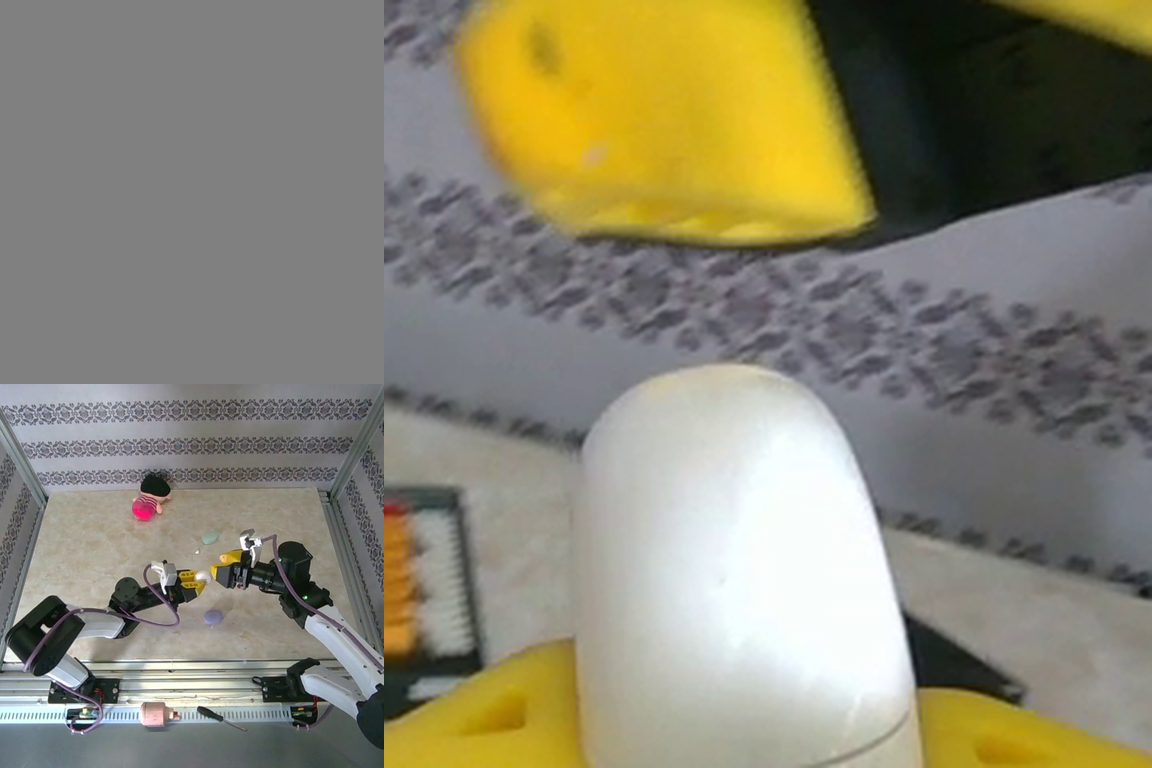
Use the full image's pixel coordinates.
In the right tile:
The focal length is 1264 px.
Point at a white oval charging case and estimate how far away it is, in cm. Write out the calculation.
Pixel: (734, 677)
Edge pixels: (580, 724), (914, 694)
Size in the image = √((914 − 580)² + (724 − 694)²) = 335 px
Actual size ≈ 1.9 cm
Distance = focal length × actual size ÷ size in the image = 1264 × 1.9 ÷ 335 = 7.2 cm
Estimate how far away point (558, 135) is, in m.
0.136
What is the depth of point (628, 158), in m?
0.142
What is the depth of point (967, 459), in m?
0.697
